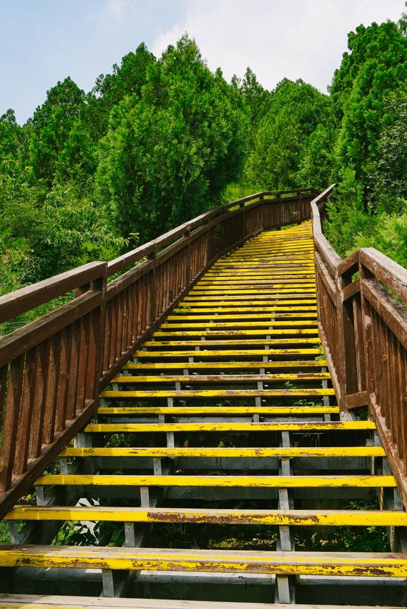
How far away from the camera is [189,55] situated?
14.5 metres

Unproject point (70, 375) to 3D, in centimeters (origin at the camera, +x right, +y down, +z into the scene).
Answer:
(-85, 46, 350)

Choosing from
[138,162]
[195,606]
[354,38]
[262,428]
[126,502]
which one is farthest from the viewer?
[354,38]

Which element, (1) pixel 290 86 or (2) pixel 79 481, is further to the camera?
(1) pixel 290 86

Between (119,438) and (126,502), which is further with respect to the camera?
(119,438)

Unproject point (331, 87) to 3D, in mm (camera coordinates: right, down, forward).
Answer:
(8694, -14699, 36377)

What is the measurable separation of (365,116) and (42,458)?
1871 centimetres

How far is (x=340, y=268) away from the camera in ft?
12.6

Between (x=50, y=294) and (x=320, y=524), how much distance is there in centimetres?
183

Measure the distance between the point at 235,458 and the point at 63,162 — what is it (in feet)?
92.4

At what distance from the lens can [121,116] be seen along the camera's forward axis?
13.2 m

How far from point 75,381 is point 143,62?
2378 cm

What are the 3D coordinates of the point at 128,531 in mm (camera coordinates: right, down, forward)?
(-359, 1083, 2592)

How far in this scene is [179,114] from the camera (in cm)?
1256

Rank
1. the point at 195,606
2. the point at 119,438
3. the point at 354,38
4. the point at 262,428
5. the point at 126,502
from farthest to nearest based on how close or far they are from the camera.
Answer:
the point at 354,38
the point at 119,438
the point at 126,502
the point at 262,428
the point at 195,606

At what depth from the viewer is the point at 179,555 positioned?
2.32 m

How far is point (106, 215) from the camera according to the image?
12.6 meters

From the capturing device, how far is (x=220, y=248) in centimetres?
1272

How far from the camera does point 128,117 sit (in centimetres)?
1240

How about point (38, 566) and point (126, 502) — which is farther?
point (126, 502)

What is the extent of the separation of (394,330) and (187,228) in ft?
20.7

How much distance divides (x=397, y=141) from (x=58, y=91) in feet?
94.8

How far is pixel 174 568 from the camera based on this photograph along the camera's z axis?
2243 mm
